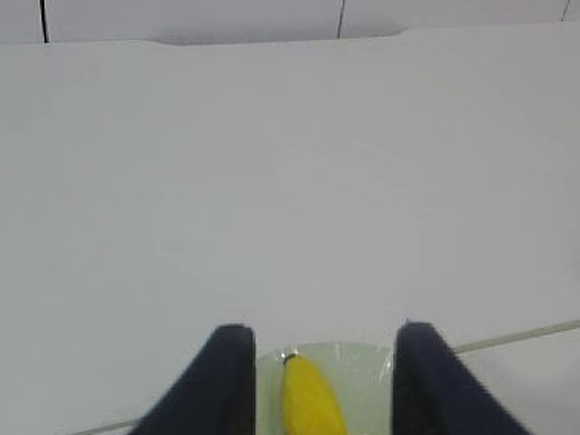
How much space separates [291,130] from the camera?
850 millimetres

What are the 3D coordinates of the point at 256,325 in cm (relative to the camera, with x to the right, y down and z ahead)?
(-2.6, 8.5, 59.8)

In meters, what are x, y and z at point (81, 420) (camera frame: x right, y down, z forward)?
(-0.138, 0.134, 0.514)

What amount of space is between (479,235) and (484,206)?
5.3 centimetres

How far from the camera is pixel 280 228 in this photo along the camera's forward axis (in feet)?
2.30

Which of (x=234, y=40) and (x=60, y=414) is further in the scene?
(x=234, y=40)

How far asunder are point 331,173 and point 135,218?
0.694 feet

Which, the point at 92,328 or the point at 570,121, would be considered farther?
the point at 570,121

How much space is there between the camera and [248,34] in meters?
1.04

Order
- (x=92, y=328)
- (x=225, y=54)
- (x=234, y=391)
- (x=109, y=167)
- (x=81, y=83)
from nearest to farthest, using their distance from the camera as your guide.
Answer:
1. (x=234, y=391)
2. (x=92, y=328)
3. (x=109, y=167)
4. (x=81, y=83)
5. (x=225, y=54)

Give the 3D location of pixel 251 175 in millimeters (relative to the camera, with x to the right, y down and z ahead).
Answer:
(-39, -43, 768)

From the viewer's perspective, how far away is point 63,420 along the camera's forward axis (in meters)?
0.51

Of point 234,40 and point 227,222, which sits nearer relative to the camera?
point 227,222

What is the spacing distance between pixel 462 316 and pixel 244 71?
47.3 cm

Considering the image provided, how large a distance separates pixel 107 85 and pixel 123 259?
0.32 meters

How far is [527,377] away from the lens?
22.84 inches

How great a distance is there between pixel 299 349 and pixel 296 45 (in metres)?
0.62

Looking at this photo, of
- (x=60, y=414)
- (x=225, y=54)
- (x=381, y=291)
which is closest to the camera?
(x=60, y=414)

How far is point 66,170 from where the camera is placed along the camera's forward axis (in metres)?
0.74

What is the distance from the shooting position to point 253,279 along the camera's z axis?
642 millimetres

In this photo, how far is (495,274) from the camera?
67.6 cm

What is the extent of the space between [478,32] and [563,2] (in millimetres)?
171

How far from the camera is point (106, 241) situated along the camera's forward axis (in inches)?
26.12
